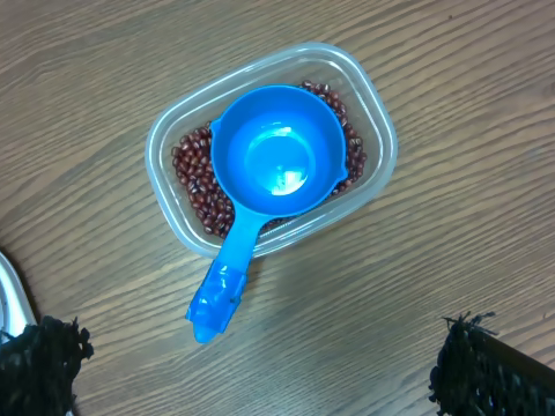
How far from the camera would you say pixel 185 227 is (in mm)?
244

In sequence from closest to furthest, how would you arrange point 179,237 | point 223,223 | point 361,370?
point 179,237
point 223,223
point 361,370

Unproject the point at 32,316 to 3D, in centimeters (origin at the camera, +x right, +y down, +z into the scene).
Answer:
(-20.0, 8.9, 29.8)

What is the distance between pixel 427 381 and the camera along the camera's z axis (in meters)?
0.306

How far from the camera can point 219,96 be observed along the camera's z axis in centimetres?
25.3

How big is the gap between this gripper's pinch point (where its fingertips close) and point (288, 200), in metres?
0.164

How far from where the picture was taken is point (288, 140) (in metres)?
0.271

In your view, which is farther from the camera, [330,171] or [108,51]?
[108,51]

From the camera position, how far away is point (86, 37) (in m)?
0.321

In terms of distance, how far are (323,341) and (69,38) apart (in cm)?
34.0

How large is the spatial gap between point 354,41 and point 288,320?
0.243m

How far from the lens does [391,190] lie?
12.42 inches

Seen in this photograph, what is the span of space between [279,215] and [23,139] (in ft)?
0.804

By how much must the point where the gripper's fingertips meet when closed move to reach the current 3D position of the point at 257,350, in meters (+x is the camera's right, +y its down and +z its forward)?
(-0.013, 0.083, 0.212)

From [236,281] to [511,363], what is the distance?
6.91 inches

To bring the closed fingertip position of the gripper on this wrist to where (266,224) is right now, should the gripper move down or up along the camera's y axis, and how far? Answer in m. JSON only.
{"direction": "up", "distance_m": 0.023}

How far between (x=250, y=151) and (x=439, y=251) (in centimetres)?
17.6

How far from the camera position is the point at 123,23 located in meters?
0.322

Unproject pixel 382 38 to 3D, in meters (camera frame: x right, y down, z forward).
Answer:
(0.089, -0.145, 0.323)

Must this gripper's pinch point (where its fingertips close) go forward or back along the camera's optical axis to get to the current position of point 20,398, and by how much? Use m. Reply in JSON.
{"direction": "back", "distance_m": 0.024}

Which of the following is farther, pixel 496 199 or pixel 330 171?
pixel 496 199

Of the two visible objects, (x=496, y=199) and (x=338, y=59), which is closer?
(x=338, y=59)

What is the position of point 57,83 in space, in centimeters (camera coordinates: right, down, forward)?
(-19.3, -10.9, 31.9)

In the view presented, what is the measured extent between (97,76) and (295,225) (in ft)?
0.735

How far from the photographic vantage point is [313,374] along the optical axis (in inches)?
12.05

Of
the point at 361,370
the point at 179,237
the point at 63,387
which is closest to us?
the point at 63,387

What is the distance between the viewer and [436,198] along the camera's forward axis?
0.315 meters
